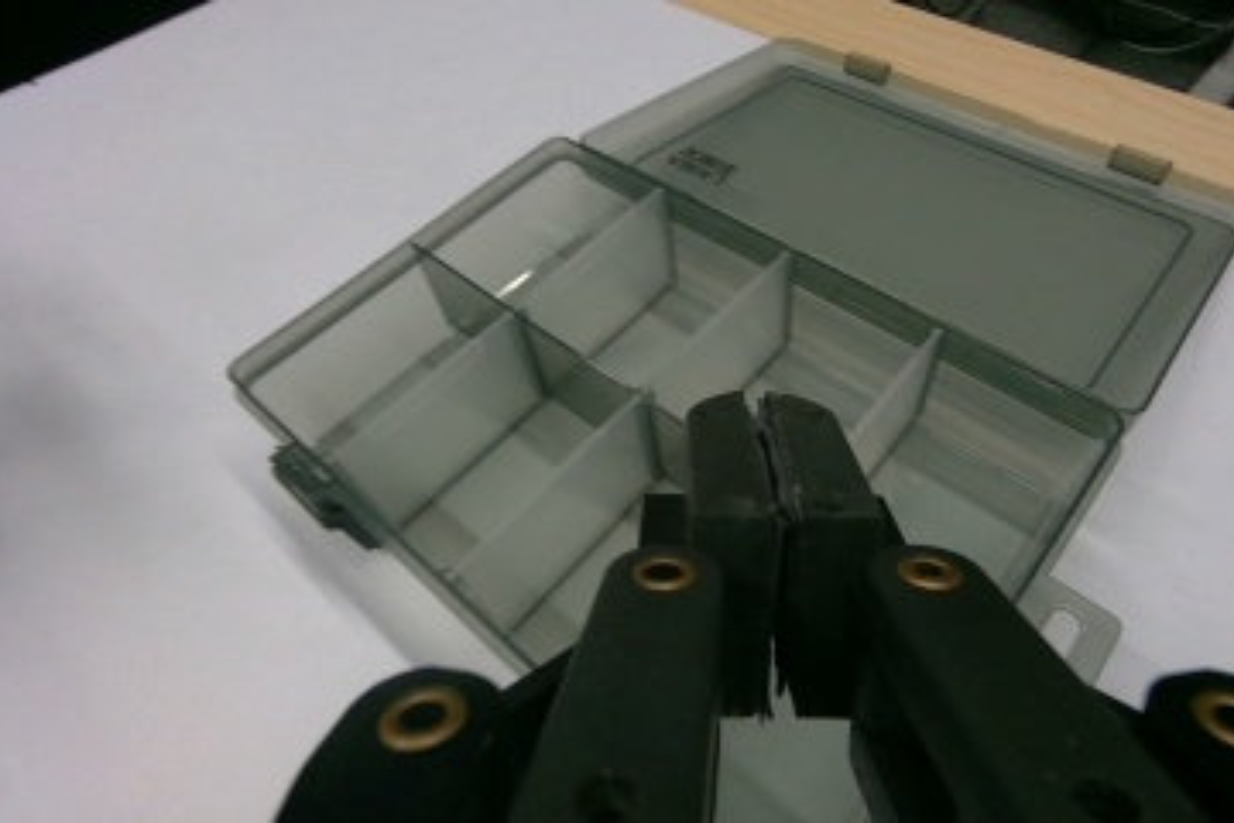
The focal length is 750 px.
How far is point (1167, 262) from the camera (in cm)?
23.8
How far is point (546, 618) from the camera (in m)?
0.198
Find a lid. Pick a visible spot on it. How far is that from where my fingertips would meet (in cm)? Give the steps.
Where the fingertips would meet: at (750, 453), depth ≈ 11.2 cm
Lid: at (1043, 234), depth ≈ 25.9 cm
Forward = object depth - fingertip depth = 25.9 - 11.2 = 14.7 cm
Right of the fingertips ≈ 11.4 cm
Down from the fingertips ≈ -6.7 cm
Straight-line distance = sqrt(forward^2 + right^2 + down^2) = sqrt(14.7^2 + 11.4^2 + (-6.7)^2) = 19.8 cm
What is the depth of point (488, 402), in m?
0.219
